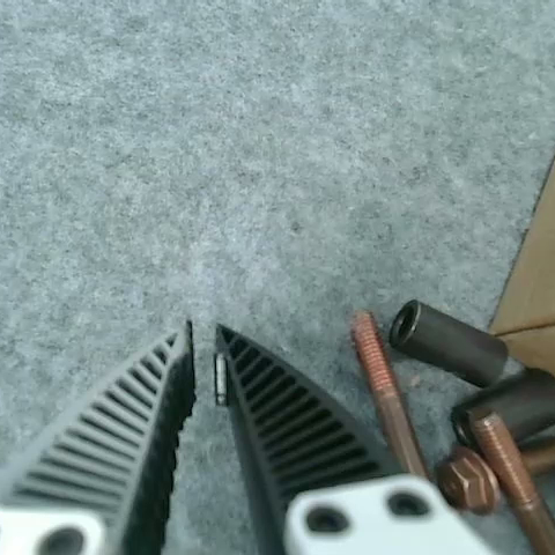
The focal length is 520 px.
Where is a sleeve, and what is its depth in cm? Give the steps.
Position in the image: (448, 343)
Edges: (438, 366), (460, 320)
Size in the image = sqrt((460 - 438)^2 + (366 - 320)^2) = 51 px
Real size: about 1.6 cm
Distance from the camera = focal length * real size / size in the image = 520 * 1.6 / 51 = 16.3 cm
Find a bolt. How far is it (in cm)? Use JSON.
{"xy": [382, 387], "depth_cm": 16.0}
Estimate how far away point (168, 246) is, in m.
0.173
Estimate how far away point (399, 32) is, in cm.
21.7
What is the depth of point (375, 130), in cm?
20.1
